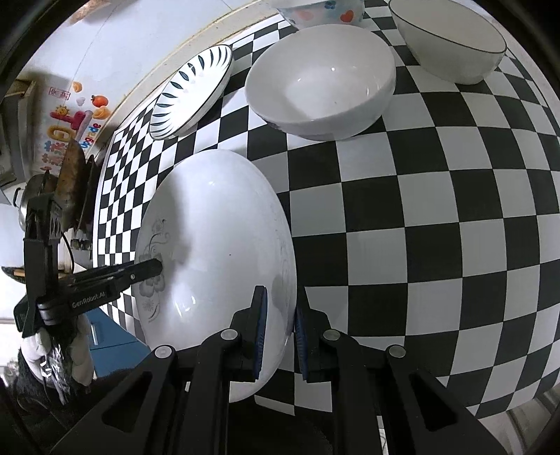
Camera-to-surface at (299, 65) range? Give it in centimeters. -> It's roughly 14.6 cm from the lens.
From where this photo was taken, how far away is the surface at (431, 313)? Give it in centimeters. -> Roughly 11.5 cm.
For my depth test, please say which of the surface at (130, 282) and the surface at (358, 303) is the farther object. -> The surface at (130, 282) sits farther back.
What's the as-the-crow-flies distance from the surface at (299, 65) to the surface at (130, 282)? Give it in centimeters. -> It comes to 25.4 cm.
